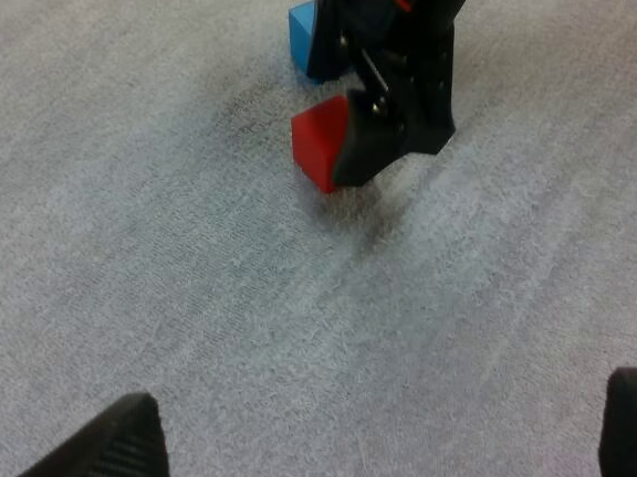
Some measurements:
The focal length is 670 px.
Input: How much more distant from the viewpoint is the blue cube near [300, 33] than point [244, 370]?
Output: Looks like 4.2 in.
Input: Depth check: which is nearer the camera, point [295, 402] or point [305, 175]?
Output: Point [295, 402] is nearer the lens.
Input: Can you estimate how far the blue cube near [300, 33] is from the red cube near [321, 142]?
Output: Around 4.5 in, point to point.
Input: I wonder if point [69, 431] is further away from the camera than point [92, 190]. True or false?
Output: False
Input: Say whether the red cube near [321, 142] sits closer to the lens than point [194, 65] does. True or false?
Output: True
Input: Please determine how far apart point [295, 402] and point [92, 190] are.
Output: Roughly 7.7 in in a straight line.
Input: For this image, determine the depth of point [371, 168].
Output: Somewhere near 14.8 in.
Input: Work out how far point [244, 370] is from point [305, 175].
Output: Around 5.5 in.
